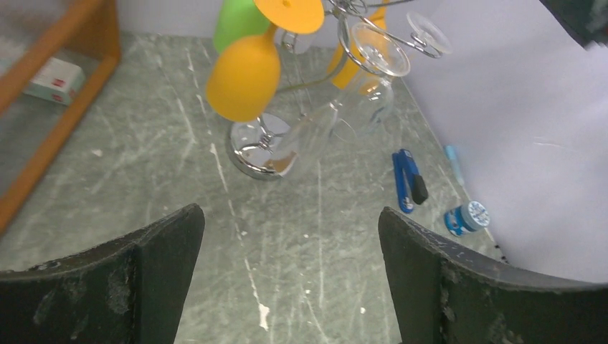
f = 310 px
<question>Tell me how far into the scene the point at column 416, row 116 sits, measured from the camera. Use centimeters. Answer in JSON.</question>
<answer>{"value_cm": 86.5}</answer>
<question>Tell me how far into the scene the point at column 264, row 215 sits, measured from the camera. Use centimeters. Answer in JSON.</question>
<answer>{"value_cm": 54.1}</answer>
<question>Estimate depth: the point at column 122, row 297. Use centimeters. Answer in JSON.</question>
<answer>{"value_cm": 8.2}</answer>
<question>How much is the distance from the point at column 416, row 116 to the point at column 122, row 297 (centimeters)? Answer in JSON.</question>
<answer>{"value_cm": 88.6}</answer>
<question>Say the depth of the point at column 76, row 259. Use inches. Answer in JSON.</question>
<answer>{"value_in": 3.2}</answer>
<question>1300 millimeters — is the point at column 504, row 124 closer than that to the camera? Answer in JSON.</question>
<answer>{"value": true}</answer>
